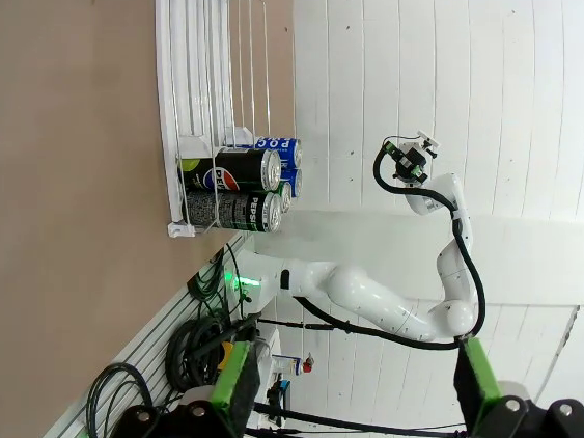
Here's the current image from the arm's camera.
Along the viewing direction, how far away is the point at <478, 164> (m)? 1.771m
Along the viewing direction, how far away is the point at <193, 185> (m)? 0.505m
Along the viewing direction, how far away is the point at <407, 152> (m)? 1.007m
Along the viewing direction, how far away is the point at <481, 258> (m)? 1.909m
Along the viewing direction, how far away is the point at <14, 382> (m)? 0.252m
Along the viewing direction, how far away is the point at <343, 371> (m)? 2.340m
